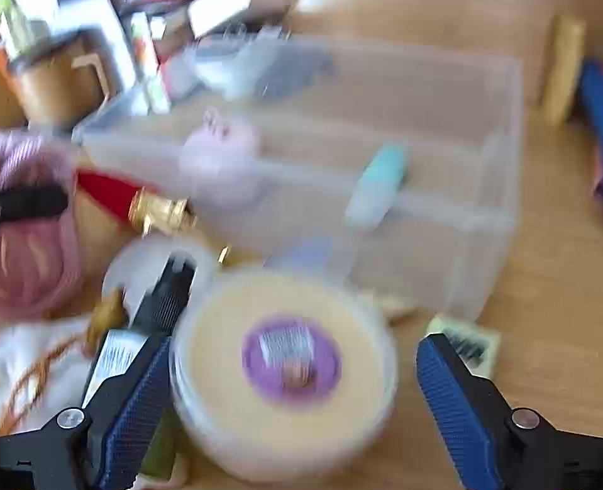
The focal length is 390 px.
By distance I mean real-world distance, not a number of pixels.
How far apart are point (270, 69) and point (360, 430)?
29.2 centimetres

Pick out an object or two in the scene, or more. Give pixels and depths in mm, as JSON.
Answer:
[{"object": "round yellow tub", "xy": [283, 371], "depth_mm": 97}]

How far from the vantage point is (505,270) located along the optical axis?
0.653 ft

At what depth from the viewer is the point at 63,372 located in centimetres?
12.9

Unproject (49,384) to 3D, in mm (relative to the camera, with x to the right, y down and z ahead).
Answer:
(-99, 55, 123)

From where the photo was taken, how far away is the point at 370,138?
294mm

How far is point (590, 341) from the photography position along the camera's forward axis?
0.522 feet

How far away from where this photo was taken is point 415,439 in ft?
0.481

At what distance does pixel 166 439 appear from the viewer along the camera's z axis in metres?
0.136

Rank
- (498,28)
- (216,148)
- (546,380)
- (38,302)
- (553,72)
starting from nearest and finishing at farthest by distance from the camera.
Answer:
(546,380), (38,302), (216,148), (553,72), (498,28)

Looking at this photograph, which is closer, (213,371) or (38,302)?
(213,371)

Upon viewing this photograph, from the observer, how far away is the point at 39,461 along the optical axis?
0.052 m

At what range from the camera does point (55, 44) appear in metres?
0.287

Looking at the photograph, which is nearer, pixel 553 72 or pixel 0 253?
pixel 0 253

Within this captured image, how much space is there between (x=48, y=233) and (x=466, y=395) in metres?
0.200

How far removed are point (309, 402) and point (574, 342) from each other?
0.157 metres

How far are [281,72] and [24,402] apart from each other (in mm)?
291

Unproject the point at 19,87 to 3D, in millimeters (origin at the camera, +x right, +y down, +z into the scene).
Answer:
(-287, -160, 294)
